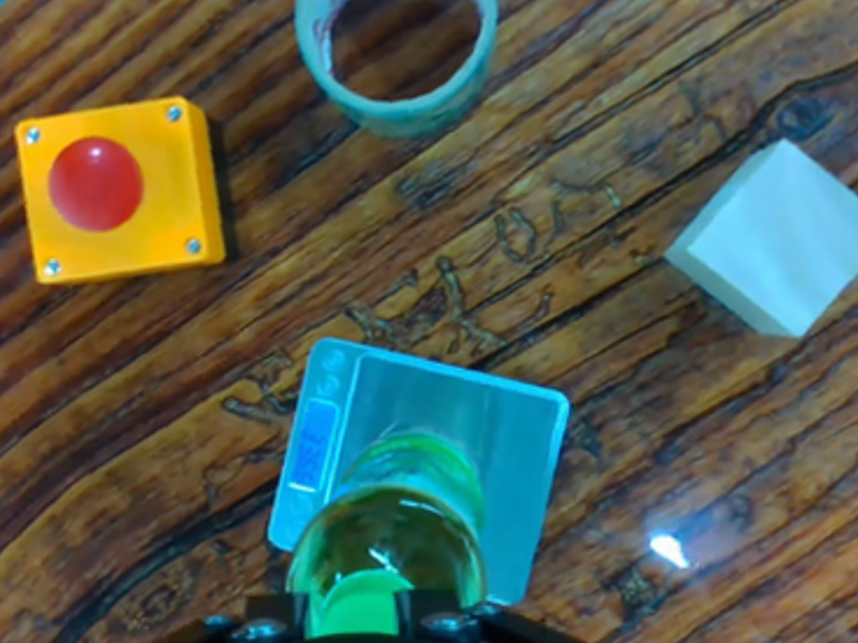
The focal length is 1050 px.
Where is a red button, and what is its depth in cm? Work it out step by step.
Position in the image: (96, 171)
Endpoints: (50, 184), (141, 184)
Apparent size = 141 - 50 = 91 px
Physical size ≈ 3.7 cm
Depth = focal length × physical size / apparent size = 1050 × 3.7 / 91 = 42.7 cm
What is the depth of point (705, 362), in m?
0.50
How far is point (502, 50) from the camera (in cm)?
50.3
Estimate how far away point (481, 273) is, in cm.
50.8
